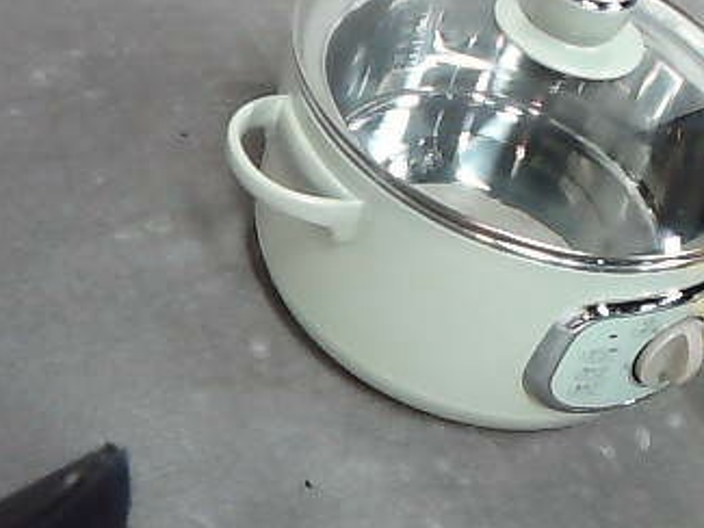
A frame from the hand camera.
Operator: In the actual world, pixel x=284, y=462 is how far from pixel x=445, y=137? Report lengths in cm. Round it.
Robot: 21 centimetres.
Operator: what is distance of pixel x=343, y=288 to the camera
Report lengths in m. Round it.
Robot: 0.44 metres.
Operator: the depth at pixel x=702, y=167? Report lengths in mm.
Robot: 501 millimetres.
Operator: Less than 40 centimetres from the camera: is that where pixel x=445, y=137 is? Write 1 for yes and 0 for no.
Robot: 0
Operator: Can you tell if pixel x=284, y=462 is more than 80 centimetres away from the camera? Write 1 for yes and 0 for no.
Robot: 0
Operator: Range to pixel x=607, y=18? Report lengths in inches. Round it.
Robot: 16 inches.
